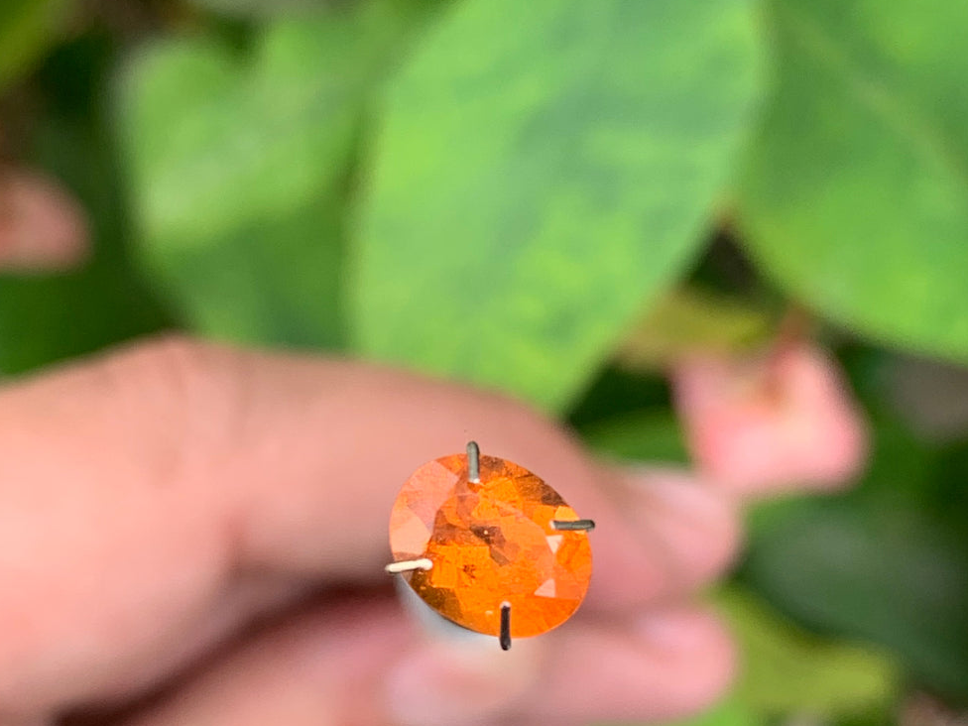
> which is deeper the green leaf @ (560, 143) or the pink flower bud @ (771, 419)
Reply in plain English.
Of the pair the green leaf @ (560, 143) and the pink flower bud @ (771, 419), the one farther out is the pink flower bud.
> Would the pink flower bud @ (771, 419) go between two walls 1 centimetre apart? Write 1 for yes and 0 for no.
0
